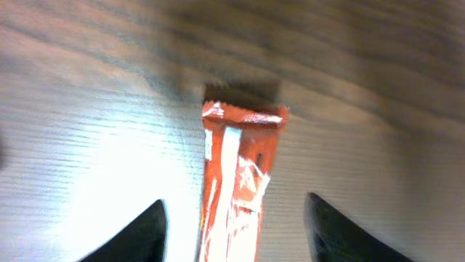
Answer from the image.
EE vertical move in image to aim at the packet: up
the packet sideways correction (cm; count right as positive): 0.7
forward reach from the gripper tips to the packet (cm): 5.3
